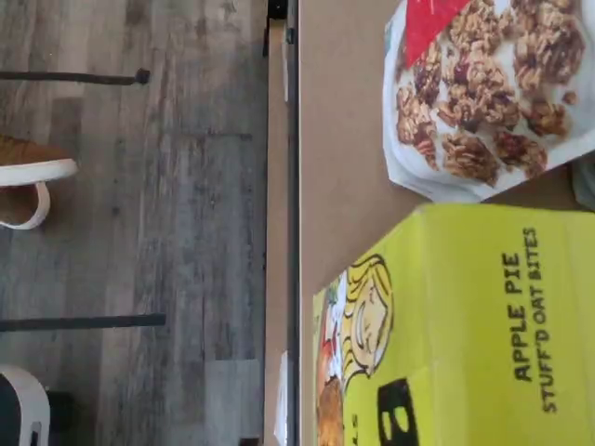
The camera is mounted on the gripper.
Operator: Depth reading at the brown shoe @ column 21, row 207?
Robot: roughly 94.8 centimeters
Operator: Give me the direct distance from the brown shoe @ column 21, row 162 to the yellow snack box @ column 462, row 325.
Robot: roughly 85.1 centimeters
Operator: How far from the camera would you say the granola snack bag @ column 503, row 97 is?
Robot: roughly 20.9 centimeters
